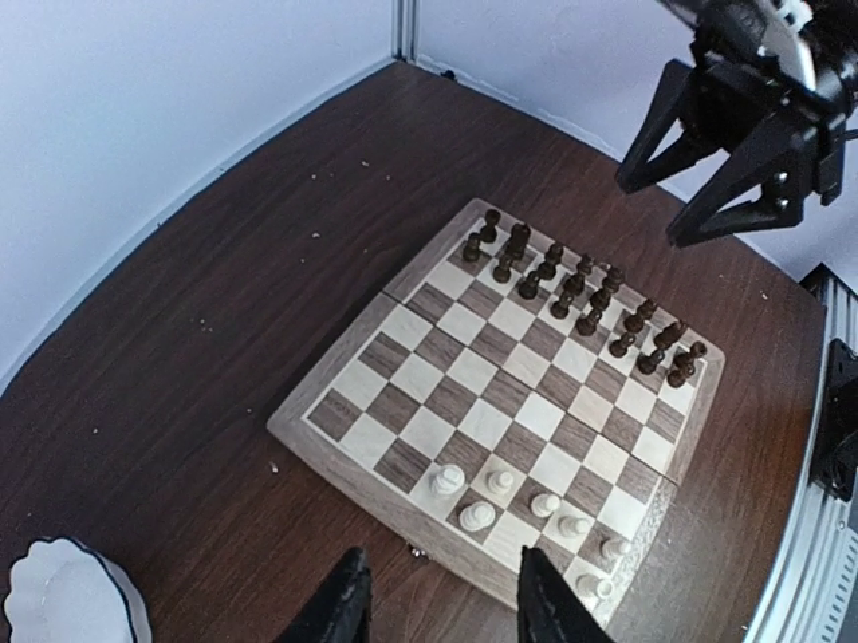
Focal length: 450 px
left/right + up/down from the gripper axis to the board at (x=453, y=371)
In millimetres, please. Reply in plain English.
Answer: Go 6 millimeters right and 78 millimeters down.
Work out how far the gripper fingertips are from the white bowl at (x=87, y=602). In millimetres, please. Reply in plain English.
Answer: roughly 355 millimeters
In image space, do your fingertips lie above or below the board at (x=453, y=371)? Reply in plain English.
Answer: The fingertips appear below the board at (x=453, y=371) in the 2D image.
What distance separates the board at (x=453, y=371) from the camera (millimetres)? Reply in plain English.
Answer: The camera is 340 millimeters from the board.
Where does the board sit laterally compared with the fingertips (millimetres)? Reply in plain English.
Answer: Approximately 6 millimeters right.
